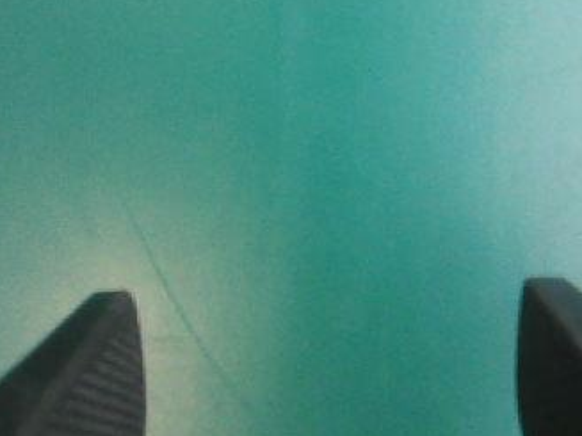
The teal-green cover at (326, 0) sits 17.6 cm from the gripper's fingertips.
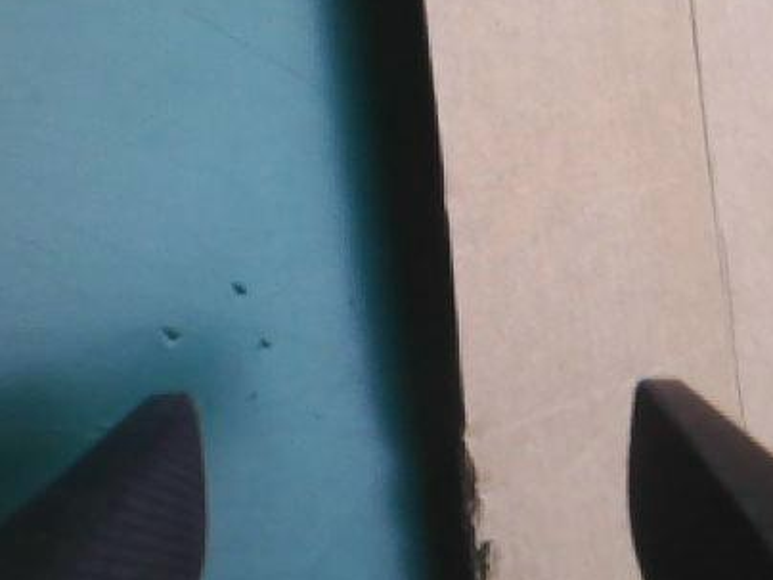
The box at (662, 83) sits 13.5 cm from the gripper's fingertips.
